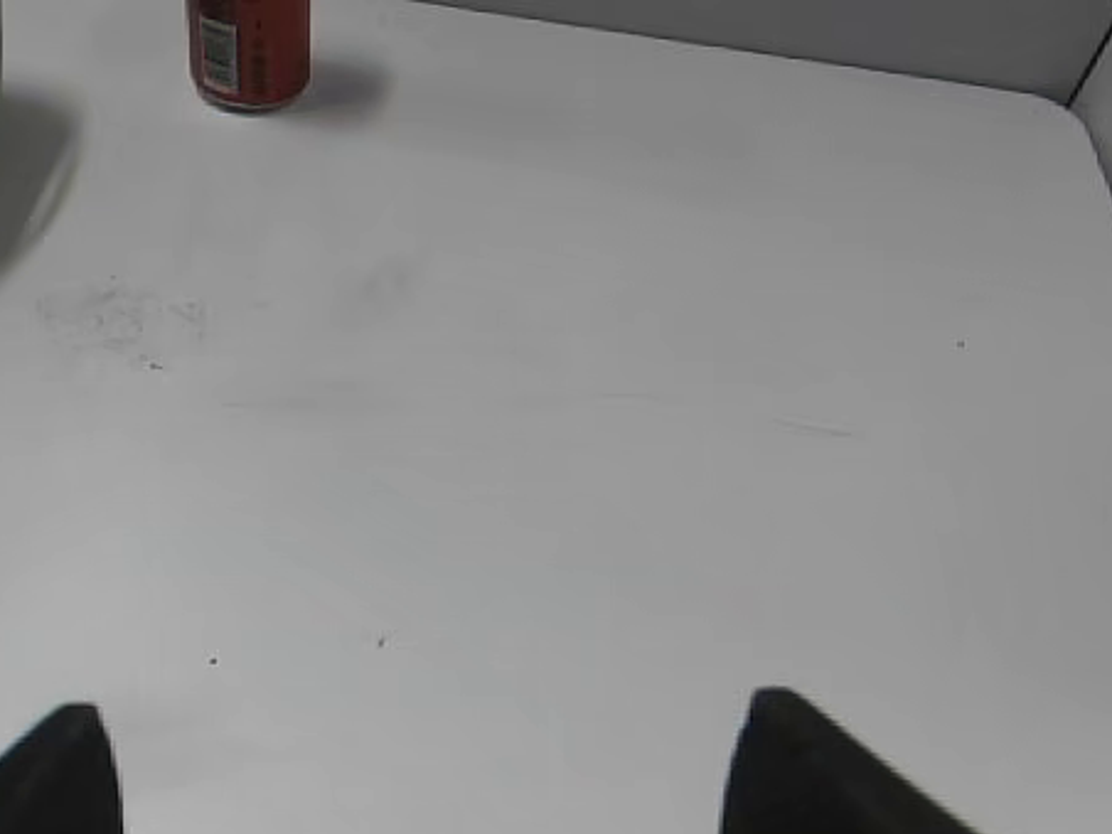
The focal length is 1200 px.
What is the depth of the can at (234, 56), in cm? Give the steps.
True size ≈ 5.3 cm
Edges: (190, 56), (311, 56)
Size in the image = 311 − 190 = 121 px
Distance from the camera = focal length × true size ÷ size in the image = 1200 × 5.3 ÷ 121 = 52.6 cm
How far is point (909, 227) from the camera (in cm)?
53.3
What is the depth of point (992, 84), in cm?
61.8
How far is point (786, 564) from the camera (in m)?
0.41
